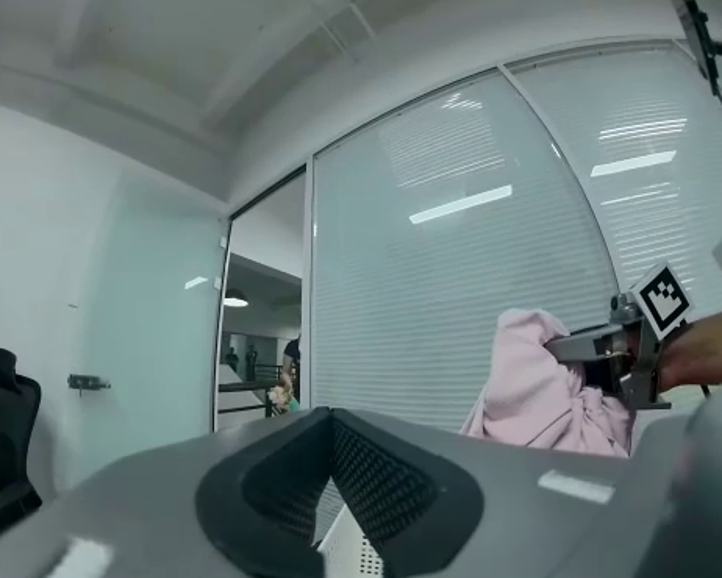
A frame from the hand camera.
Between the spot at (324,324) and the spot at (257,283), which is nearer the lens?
The spot at (324,324).
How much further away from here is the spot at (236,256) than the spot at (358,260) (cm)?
~104 cm.
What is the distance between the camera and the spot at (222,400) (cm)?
~171 cm.
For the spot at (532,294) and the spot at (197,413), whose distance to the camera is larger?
The spot at (197,413).
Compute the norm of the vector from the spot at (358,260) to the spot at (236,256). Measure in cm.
~156 cm.
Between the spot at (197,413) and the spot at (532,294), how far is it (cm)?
~190 cm.
